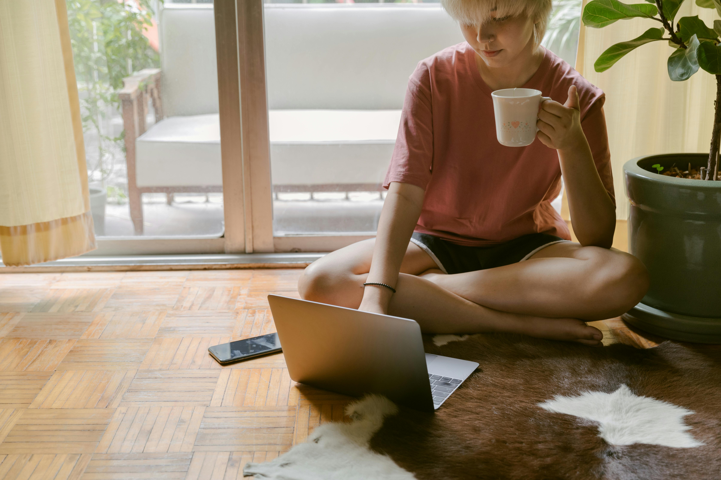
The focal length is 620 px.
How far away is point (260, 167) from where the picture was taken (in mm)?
1974

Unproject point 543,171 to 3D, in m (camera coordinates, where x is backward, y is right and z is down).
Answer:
(-1.44, 0.43, -0.16)

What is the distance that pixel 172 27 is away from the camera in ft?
6.03

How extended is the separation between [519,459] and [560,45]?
1.34 meters

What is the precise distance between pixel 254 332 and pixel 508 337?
2.03 ft

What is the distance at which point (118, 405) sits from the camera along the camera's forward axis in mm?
1219

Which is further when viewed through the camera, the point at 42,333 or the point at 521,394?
the point at 42,333

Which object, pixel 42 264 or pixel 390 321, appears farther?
pixel 42 264

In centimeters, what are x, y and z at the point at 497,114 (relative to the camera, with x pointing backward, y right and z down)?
(-115, 26, -23)

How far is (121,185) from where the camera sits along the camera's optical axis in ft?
6.48

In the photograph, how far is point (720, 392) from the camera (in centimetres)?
120

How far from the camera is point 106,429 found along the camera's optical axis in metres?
1.14

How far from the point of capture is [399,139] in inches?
55.2

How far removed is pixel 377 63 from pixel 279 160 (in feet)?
1.43

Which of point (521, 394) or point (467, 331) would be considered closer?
point (521, 394)

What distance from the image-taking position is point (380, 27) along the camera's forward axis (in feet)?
6.15

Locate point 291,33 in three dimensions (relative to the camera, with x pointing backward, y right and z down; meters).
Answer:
(-1.88, -0.21, -0.63)

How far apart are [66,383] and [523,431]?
0.94 metres

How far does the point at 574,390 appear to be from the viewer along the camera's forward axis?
120 centimetres

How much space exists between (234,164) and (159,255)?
405 millimetres

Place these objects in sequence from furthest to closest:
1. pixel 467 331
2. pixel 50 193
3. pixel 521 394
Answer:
pixel 50 193
pixel 467 331
pixel 521 394

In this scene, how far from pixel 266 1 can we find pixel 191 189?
634mm

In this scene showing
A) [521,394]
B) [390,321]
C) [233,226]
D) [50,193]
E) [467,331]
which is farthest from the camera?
[233,226]
